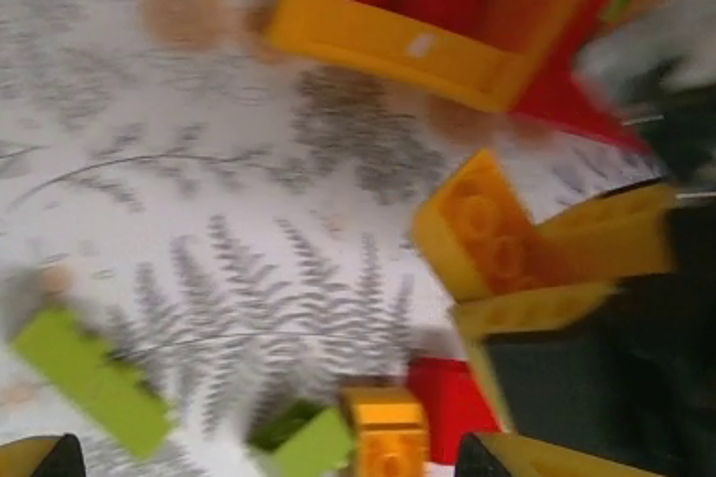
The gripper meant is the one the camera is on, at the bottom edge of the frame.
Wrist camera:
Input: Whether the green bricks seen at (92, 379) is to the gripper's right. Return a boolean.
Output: False
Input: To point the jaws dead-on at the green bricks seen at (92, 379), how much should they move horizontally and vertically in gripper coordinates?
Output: Left: 2.3 inches, down: 3.7 inches
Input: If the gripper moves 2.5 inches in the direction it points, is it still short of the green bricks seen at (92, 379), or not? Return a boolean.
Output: True
